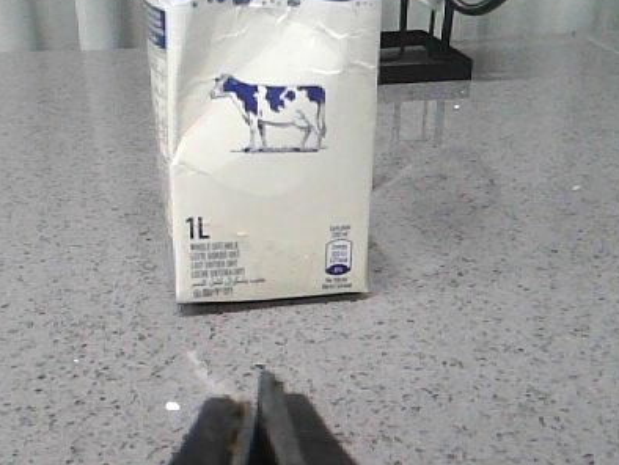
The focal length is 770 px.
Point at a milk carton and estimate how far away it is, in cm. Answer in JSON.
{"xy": [261, 11], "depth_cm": 24.4}
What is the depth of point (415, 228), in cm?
35.2
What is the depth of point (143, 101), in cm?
56.2
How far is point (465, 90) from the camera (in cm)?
56.2
